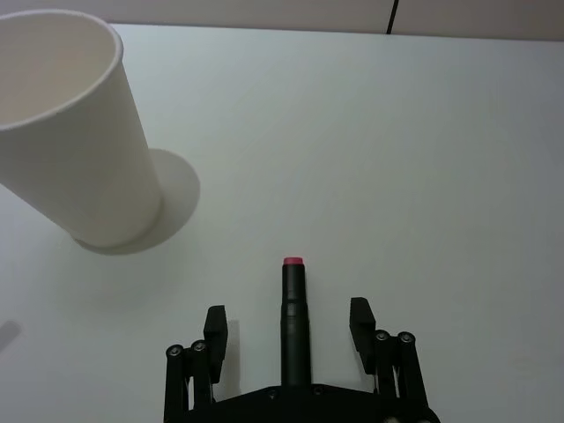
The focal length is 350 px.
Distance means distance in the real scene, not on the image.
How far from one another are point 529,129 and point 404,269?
0.190m

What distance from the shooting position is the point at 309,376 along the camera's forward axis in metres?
0.187

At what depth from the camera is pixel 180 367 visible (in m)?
0.140

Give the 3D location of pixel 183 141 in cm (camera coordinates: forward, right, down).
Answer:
(29.6, -8.2, -6.0)

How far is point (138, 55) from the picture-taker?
35.8 cm

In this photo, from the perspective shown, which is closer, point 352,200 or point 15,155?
point 15,155

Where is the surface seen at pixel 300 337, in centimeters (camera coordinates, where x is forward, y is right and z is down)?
(19.4, 1.2, 7.1)

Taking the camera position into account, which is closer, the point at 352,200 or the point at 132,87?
the point at 352,200

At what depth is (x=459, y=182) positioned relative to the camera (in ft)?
0.907

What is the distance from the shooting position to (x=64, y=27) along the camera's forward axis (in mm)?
178

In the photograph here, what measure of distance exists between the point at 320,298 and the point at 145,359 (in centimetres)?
11.5

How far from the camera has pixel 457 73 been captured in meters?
0.346

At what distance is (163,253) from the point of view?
241mm

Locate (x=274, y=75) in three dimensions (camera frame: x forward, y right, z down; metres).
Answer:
(0.340, -0.005, -0.134)

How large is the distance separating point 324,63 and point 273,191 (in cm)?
16.6

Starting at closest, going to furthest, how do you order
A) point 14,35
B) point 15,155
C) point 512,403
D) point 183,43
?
point 15,155, point 14,35, point 512,403, point 183,43

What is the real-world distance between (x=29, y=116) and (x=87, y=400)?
165mm

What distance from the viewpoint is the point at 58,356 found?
0.208 m

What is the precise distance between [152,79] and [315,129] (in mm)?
170

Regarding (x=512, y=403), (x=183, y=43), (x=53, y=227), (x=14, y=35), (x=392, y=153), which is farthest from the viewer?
(x=183, y=43)

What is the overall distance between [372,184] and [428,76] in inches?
6.00

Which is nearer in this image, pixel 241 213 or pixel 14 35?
pixel 14 35

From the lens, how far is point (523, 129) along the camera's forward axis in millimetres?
306
